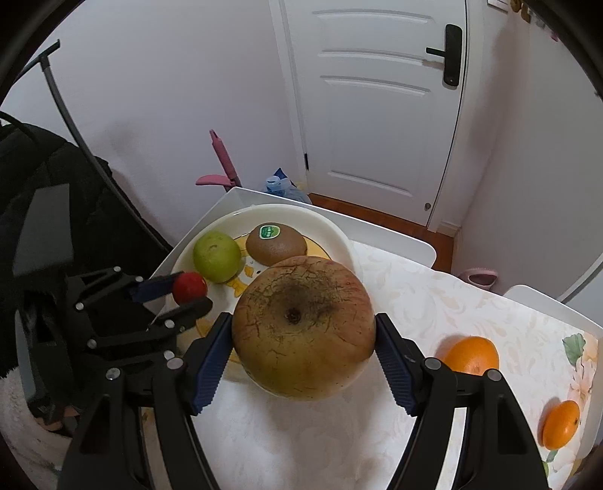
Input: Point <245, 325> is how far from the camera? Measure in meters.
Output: Depth: 0.098 meters.
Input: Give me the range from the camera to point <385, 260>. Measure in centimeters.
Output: About 24.4 centimeters.
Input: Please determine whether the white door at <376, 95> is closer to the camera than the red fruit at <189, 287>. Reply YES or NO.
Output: NO
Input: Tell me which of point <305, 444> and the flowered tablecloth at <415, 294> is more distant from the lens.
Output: I think the flowered tablecloth at <415, 294>.
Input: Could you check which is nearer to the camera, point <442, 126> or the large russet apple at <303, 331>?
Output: That would be the large russet apple at <303, 331>.
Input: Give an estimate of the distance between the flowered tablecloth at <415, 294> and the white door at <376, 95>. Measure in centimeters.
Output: The distance is about 93.7 centimeters.
